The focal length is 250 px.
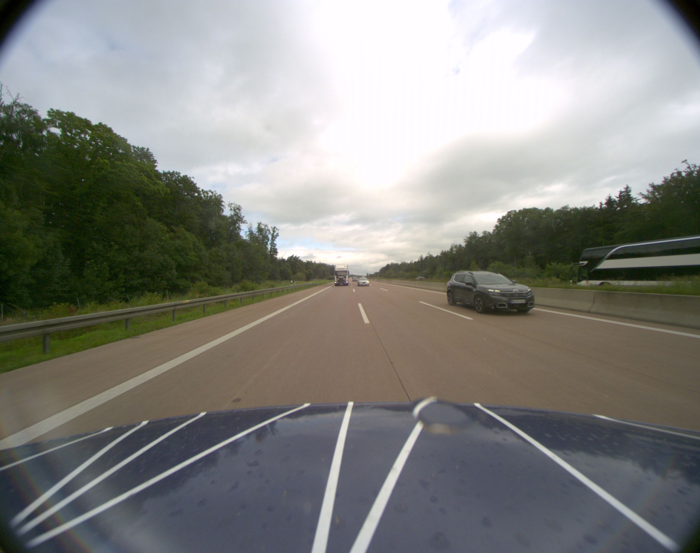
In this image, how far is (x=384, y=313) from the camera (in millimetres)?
10860

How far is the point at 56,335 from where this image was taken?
560cm

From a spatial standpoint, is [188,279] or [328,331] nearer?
[328,331]

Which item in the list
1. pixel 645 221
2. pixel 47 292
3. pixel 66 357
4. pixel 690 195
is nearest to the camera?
pixel 66 357

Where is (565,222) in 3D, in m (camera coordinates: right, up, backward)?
(67.69, 17.98, -77.61)

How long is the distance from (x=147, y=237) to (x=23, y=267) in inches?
714

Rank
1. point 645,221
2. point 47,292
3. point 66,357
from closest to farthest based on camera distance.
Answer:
point 66,357 < point 47,292 < point 645,221

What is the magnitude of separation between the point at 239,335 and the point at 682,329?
1218 centimetres

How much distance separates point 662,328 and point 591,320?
150cm

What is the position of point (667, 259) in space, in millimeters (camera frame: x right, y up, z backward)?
(20301, 1289, -15772)

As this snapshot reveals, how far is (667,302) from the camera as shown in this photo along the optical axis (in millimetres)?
6865

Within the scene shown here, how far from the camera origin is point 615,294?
27.5ft

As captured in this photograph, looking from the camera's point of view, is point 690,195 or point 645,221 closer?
point 690,195

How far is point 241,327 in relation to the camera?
28.3 feet

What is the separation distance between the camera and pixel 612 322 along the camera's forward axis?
7.68 m

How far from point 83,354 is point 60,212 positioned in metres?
45.5

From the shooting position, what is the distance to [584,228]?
236 feet

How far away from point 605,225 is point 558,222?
14.3 meters

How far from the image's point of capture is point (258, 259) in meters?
66.4

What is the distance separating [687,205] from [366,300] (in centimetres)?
7090

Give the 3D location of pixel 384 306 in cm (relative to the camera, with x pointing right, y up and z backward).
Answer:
(180, -146, -1344)

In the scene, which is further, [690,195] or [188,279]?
[690,195]

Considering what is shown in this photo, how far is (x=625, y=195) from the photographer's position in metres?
66.5
